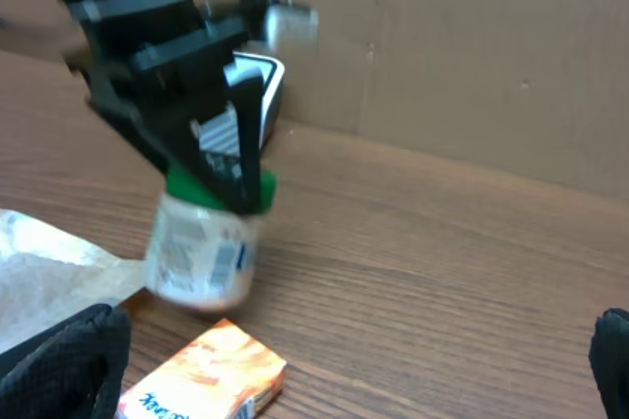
Q: In the eye-in-hand camera, how far vertically is the small orange packet near (214,385) from the gripper's approach line?
A) up: 15 cm
B) down: 15 cm
A: B
Q: Please say whether the small orange packet near (214,385) lies to the right of the robot's hand.
A) No
B) Yes
A: A
Q: how far is the small orange packet near (214,385) in front of gripper along the direction its pointing
A) 11 cm
B) 5 cm
A: A
